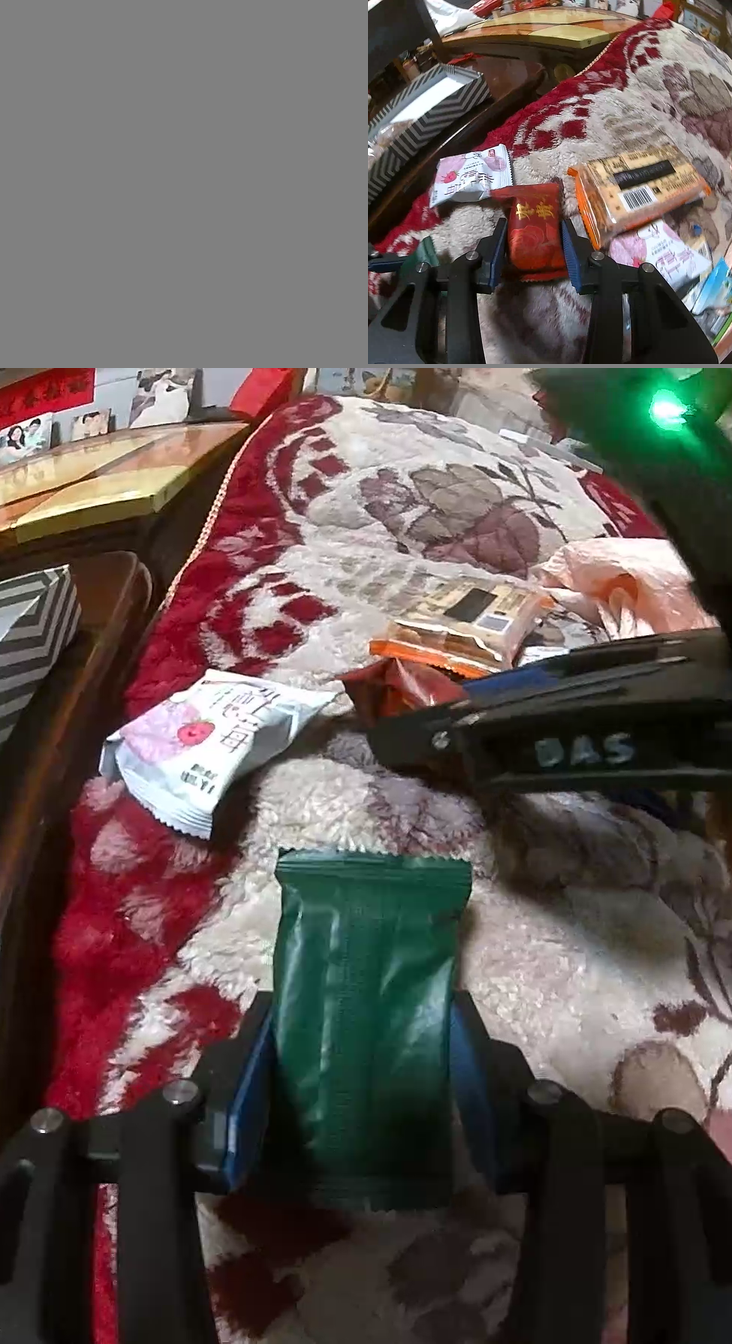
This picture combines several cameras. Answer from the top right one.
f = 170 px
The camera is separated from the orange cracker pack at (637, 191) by 0.107m.
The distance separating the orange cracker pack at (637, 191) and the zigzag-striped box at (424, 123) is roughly 0.220m.
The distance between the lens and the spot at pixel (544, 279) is 0.091m.
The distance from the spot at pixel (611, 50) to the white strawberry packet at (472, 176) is 0.328m.
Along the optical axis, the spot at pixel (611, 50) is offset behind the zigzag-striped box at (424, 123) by 0.092m.
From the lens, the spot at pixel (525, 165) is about 0.157m away.
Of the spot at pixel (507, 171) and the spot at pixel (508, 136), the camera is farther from the spot at pixel (508, 136).
